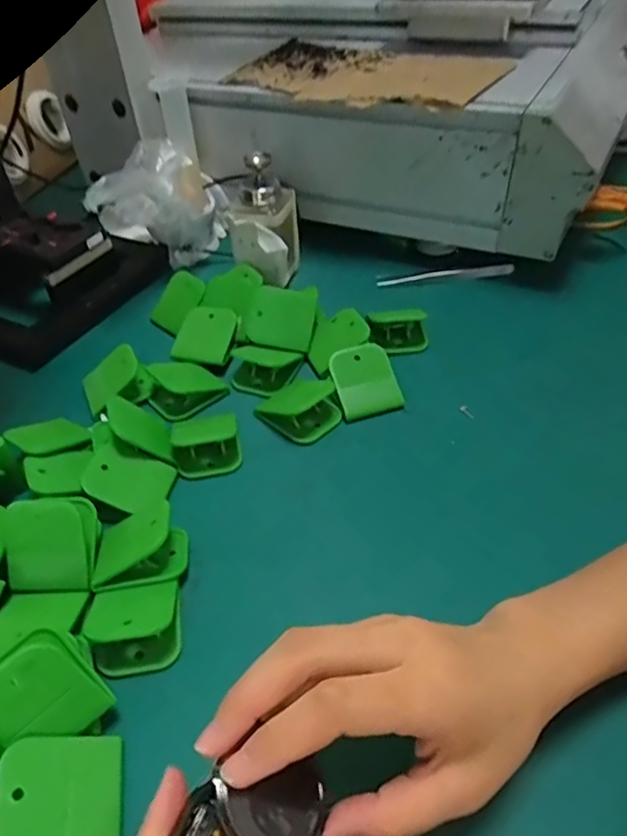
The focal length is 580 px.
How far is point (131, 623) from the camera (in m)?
0.305
